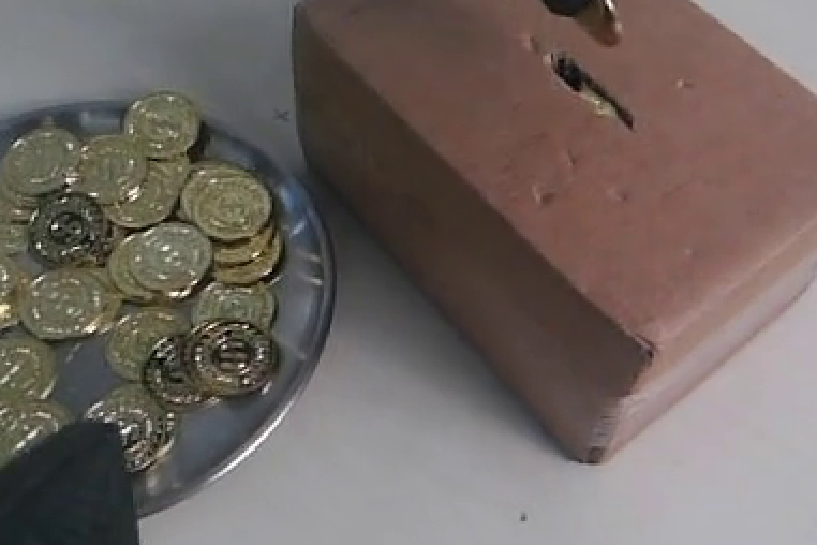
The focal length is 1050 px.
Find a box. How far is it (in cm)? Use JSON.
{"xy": [612, 211], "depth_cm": 36.4}
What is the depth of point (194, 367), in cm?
42.4
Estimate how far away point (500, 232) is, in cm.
36.9
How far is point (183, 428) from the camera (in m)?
0.417
